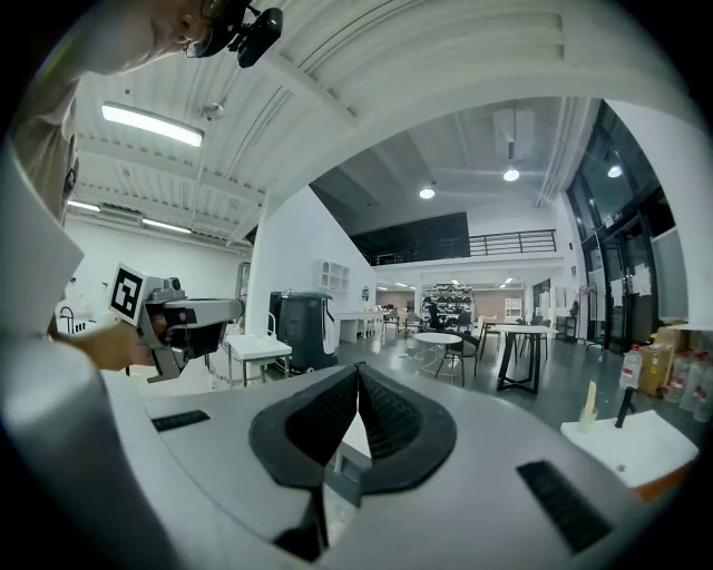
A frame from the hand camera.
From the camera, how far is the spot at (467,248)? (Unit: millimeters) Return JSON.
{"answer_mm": 6023}
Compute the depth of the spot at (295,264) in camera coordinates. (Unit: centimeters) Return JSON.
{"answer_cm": 333}
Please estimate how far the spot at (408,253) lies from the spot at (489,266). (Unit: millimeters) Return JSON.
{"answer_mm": 3654}
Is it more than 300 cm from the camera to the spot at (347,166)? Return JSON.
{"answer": true}
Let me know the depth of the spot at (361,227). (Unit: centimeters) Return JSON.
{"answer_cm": 893}
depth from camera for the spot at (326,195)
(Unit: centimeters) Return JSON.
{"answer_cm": 770}
